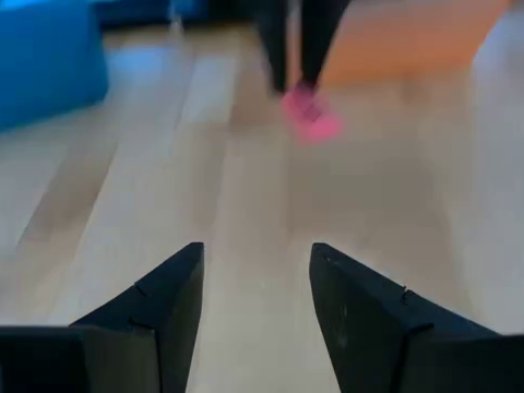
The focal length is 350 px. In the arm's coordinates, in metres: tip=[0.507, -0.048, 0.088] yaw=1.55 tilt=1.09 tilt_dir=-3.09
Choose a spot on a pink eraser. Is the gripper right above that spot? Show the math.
Pink eraser: pixel (313, 115)
Going straight down, the gripper lands at: (273, 361)
Offset right in the picture ~ 0.034 m
Offset up in the picture ~ 0.109 m
Picture right, in the arm's axes = (cos(yaw), sin(yaw)) = (cos(1.55), sin(1.55)) = (0.021, 1.000)
Picture up, in the arm's axes = (-sin(yaw), cos(yaw)) = (-1.000, 0.021)
Move = offset right * picture right + offset up * picture up = 0.034 * (0.021, 1.000) + 0.109 * (-1.000, 0.021) = (-0.108, 0.036) m
Target = tip + move = (0.507, -0.048) + (-0.108, 0.036) = (0.399, -0.012) m
Length of the move = sqrt((-0.108)**2 + 0.036**2) = 0.114 m
Lined up (within 0.02 m)? 0.114 >= 0.02, so no
